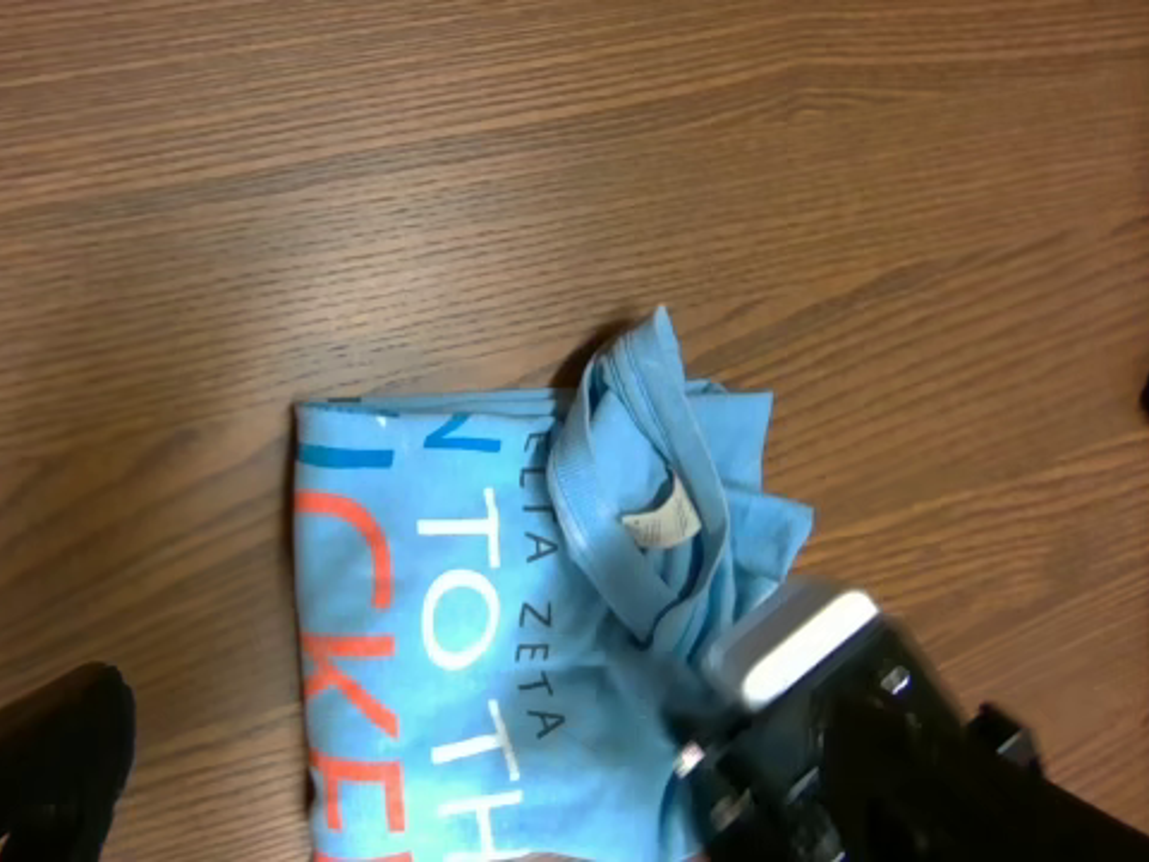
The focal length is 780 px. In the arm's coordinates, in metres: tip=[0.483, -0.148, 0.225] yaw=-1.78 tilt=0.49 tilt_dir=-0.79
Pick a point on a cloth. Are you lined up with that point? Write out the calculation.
Cloth: at (546, 535)
Going straight down, the gripper lands at: (328, 493)
Offset right in the image ≈ 0.088 m
Offset up in the image ≈ -0.020 m
Image right, in the arm's axes = (cos(yaw), sin(yaw)) = (cos(-1.78), sin(-1.78)) = (-0.208, -0.978)
Image up, in the arm's axes = (-sin(yaw), cos(yaw)) = (0.978, -0.208)
Move = offset right × image right + offset up × image up = 0.088 × (-0.208, -0.978) + (-0.020) × (0.978, -0.208) = (-0.038, -0.082) m
Target = tip + move = (0.483, -0.148) + (-0.038, -0.082) = (0.445, -0.230) m
Distance to move = √((-0.038)² + (-0.082)²) = 0.090 m
Lined up (within 0.02 m)? 0.090 ≥ 0.02, so no
